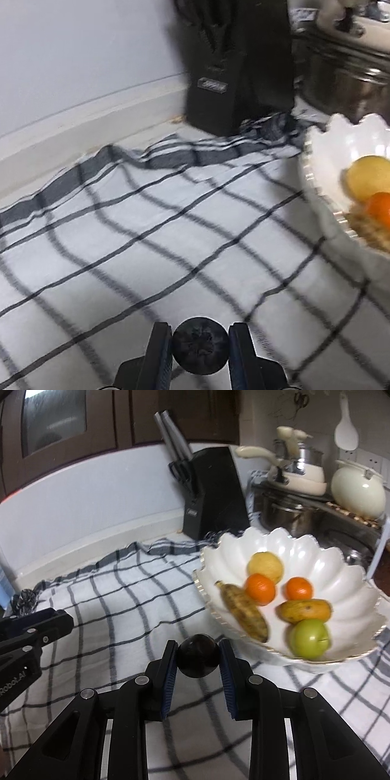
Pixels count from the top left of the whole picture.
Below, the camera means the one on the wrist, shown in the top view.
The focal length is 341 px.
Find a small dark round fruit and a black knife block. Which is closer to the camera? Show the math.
Small dark round fruit: pixel (198, 352), depth ≈ 11.6 cm
Black knife block: pixel (236, 53), depth ≈ 36.1 cm
Compare the depths: 11.6 < 36.1
Answer: small dark round fruit
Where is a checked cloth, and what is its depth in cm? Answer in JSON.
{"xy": [71, 257], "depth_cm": 28.4}
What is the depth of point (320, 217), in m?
0.255
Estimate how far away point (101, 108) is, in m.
0.397
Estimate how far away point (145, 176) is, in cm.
37.0
